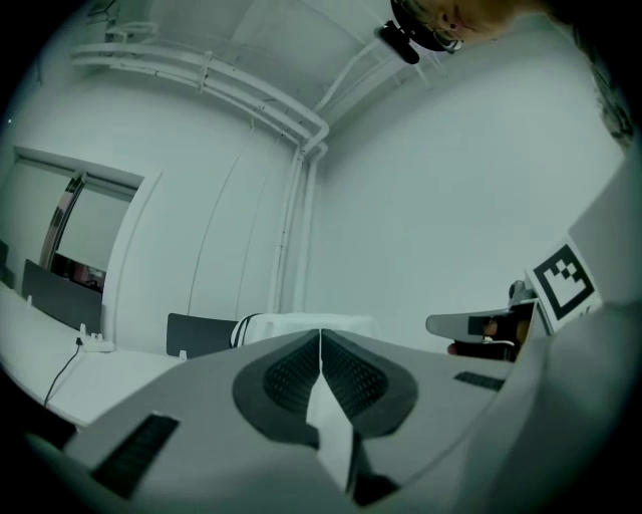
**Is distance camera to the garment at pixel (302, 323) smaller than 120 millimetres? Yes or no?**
no

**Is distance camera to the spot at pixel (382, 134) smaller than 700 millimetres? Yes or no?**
no

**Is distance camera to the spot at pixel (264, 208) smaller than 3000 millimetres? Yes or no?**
yes

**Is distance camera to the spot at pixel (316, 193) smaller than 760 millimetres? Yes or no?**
no

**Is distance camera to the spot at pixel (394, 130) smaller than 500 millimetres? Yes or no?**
no

